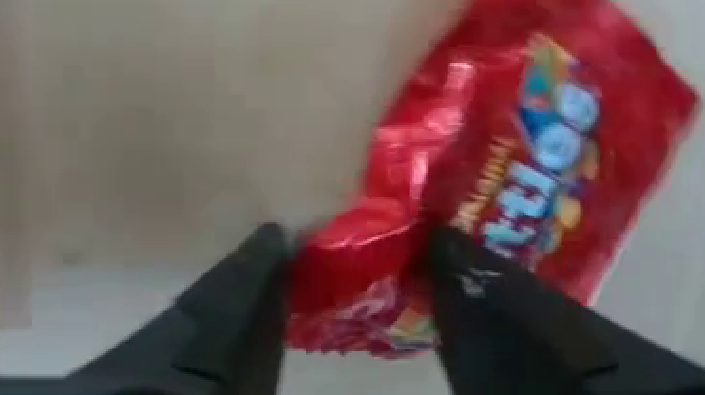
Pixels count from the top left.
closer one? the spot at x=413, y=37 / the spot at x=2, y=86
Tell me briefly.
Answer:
The spot at x=2, y=86.
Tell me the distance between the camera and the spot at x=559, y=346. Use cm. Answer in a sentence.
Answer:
Its depth is about 6.8 centimetres.
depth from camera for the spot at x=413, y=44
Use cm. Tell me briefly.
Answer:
10.4 centimetres, roughly.
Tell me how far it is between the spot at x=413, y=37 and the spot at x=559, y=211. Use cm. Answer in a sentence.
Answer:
It's about 4.7 centimetres.
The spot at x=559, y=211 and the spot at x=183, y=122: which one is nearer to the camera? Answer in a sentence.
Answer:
The spot at x=183, y=122 is the nearer one.
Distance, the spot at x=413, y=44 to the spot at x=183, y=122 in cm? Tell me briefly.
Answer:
Around 4.1 centimetres, point to point.
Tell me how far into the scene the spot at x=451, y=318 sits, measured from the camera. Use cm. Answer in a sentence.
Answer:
It's 9.6 centimetres away.
